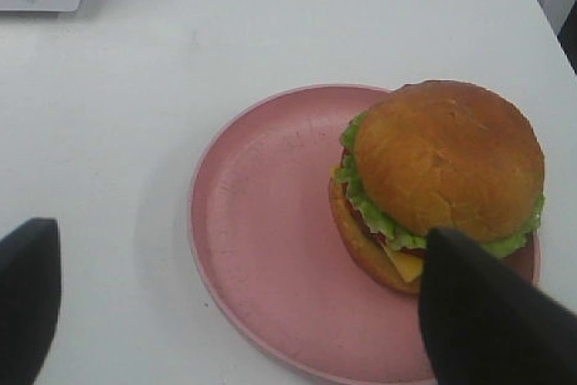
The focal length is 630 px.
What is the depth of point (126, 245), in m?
0.387
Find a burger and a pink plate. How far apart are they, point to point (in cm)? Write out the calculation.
Burger: pixel (444, 154), depth ≈ 29.2 cm
Pink plate: pixel (277, 270), depth ≈ 36.7 cm
Difference across the image ≈ 10.4 cm
Depth difference = 36.7 - 29.2 = 7.5 cm
Straight-line distance = sqrt(difference across the image^2 + depth difference^2) = sqrt(10.4^2 + 7.5^2) = 12.8 cm
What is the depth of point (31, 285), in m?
0.105
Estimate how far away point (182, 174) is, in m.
0.423
